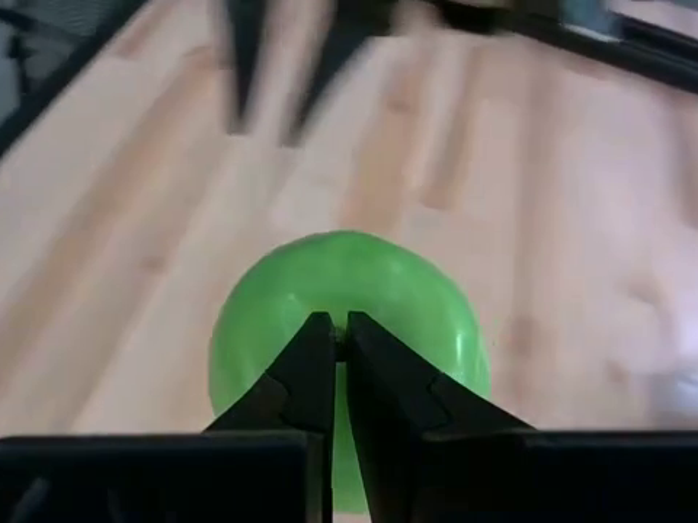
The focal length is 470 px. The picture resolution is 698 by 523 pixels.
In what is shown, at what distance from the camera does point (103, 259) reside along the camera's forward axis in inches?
11.21

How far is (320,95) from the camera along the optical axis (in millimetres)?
205

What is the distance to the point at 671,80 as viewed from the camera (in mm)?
535

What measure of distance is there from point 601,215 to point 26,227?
0.432m

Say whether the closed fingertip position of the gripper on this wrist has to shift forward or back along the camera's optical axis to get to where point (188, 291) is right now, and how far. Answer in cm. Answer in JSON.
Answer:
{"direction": "forward", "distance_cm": 17.9}

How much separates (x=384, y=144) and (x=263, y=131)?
0.100 meters

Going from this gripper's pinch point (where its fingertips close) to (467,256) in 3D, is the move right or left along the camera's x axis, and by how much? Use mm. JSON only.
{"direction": "right", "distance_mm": 85}

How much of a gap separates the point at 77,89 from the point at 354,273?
340mm

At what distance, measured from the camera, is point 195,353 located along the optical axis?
0.887 ft

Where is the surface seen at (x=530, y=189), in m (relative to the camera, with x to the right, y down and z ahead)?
(0.148, -0.060, 0.406)

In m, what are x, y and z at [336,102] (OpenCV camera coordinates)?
(-0.012, -0.137, 0.407)

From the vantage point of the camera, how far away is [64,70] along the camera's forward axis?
1.163ft

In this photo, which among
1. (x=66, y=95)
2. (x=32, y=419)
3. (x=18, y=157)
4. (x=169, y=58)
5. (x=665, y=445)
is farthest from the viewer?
(x=169, y=58)

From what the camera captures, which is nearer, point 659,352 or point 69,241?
point 69,241

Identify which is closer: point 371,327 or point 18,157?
point 371,327

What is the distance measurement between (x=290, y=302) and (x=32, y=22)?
1227mm

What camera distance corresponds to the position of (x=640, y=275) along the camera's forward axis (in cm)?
38.5

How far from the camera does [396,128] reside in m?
0.407

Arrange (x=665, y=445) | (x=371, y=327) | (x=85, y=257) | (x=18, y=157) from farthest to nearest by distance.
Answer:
(x=18, y=157)
(x=85, y=257)
(x=371, y=327)
(x=665, y=445)

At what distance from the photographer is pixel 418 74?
0.452 meters

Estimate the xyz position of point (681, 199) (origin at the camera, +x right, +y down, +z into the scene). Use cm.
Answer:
(29.2, -5.5, 44.4)

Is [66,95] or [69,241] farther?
[66,95]

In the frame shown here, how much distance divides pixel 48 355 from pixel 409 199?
26.5 cm

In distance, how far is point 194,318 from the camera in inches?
11.03

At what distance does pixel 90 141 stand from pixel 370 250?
0.291m

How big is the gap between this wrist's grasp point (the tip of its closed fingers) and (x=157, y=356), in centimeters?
19.3

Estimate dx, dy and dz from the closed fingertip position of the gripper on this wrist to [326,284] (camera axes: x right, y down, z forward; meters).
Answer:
(-0.006, -0.012, 0.009)
